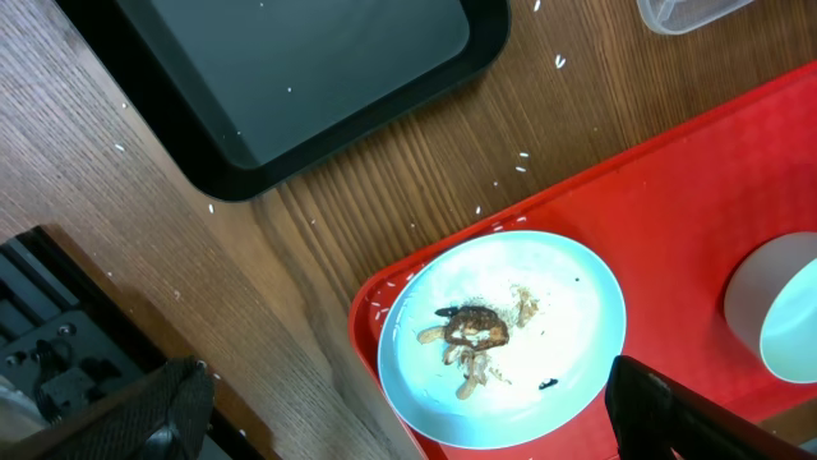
1. Right or left: which way to slide the gripper toward the light blue plate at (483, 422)?
The answer is right.
2. Right or left: which way to slide the gripper toward the red tray at (705, 192)?
The answer is right.
3. Right or left: which way to slide the gripper toward the black tray at (225, 170)?
The answer is left.
4. How far does the hand need to go straight ahead to be even with the light blue plate (inches)? Round it.
About 6 in, forward only.
5. Along the approach vector, what's the offset from the TCP to the red tray at (705, 192) (inches)? Round it.
8 in forward.
